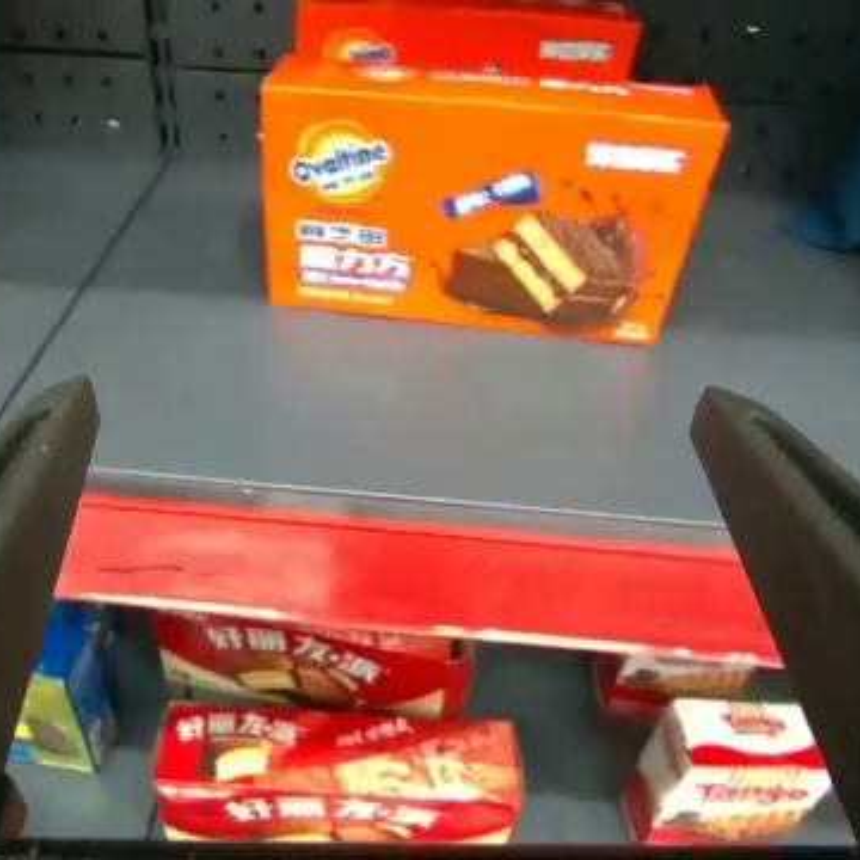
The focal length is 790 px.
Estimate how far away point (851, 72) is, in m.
0.442
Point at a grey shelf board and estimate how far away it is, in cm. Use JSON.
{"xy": [283, 407], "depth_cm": 30.7}
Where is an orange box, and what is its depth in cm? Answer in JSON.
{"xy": [483, 199], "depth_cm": 31.1}
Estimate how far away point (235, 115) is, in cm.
50.2
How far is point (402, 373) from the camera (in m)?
0.324
